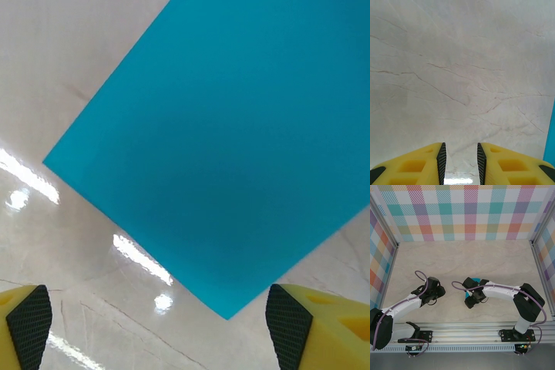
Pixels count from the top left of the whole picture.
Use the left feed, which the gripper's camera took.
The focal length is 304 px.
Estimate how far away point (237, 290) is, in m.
0.119
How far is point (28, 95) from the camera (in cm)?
10.3
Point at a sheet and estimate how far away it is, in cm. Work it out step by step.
Location: (242, 147)
Opposite edges: (154, 21), (366, 205)
Apparent size = √((366 - 154)² + (205 - 21)²) = 281 px
Actual size ≈ 9.7 cm
Distance from the camera = focal length · actual size / apparent size = 304 · 9.7 / 281 = 10.5 cm
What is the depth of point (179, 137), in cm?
10.3
